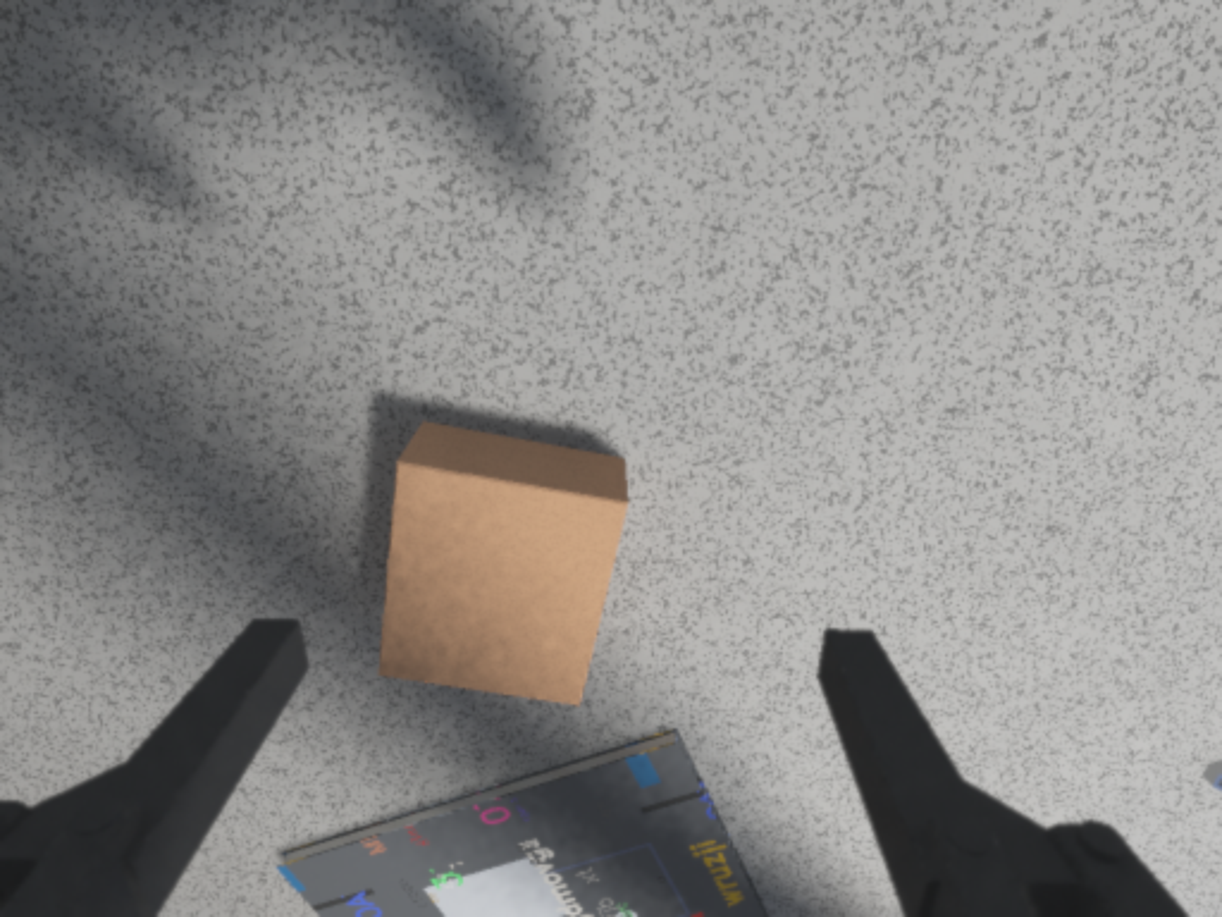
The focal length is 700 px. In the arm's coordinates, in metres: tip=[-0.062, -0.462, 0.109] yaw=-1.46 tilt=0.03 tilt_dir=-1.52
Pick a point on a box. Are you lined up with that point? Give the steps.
Box: at (500, 562)
Spot straight below the gripper: (584, 375)
Gap right in the picture: about -0.030 m
Gap up in the picture: about -0.058 m
Picture right, in the arm's axes = (cos(yaw), sin(yaw)) = (cos(-1.46), sin(-1.46)) = (0.111, -0.994)
Picture up, in the arm's axes = (-sin(yaw), cos(yaw)) = (0.994, 0.111)
Move = gap right * picture right + gap up * picture up = -0.030 * (0.111, -0.994) + (-0.058) * (0.994, 0.111) = (-0.061, 0.023) m
New position = tip + move = (-0.062, -0.462) + (-0.061, 0.023) = (-0.123, -0.439) m
Length of the move = sqrt((-0.061)^2 + 0.023^2) = 0.065 m
Lined up (within 0.02 m)? 0.065 >= 0.02, so no
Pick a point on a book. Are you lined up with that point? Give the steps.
Book: at (542, 848)
Spot straight below the gripper: (584, 375)
Gap right in the picture: about -0.024 m
Gap up in the picture: about -0.248 m
Picture right, in the arm's axes = (cos(yaw), sin(yaw)) = (cos(-1.46), sin(-1.46)) = (0.111, -0.994)
Picture up, in the arm's axes = (-sin(yaw), cos(yaw)) = (0.994, 0.111)
Move = gap right * picture right + gap up * picture up = -0.024 * (0.111, -0.994) + (-0.248) * (0.994, 0.111) = (-0.249, -0.004) m
New position = tip + move = (-0.062, -0.462) + (-0.249, -0.004) = (-0.311, -0.466) m
Length of the move = sqrt((-0.249)^2 + (-0.004)^2) = 0.249 m
Lined up (within 0.02 m)? 0.249 >= 0.02, so no
